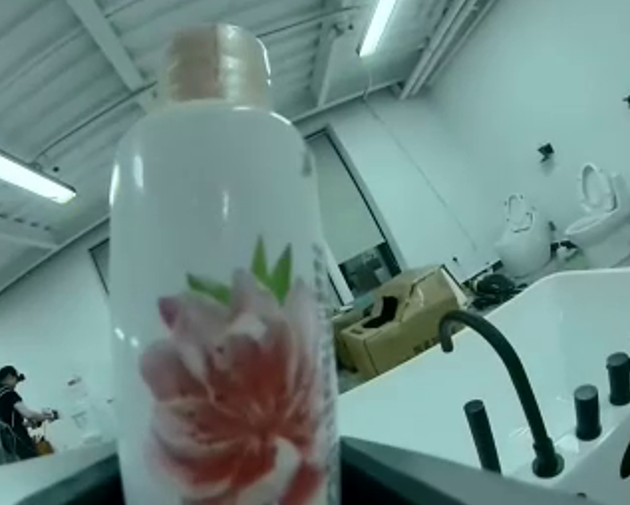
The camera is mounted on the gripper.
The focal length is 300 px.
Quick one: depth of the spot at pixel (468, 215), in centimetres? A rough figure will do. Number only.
396
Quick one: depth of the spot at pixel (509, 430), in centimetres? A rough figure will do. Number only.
55
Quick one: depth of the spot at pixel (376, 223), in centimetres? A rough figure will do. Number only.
403
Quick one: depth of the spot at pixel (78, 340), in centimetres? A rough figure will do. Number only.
295
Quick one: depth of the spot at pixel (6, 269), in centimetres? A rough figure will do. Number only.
272
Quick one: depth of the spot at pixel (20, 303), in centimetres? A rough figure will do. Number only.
285
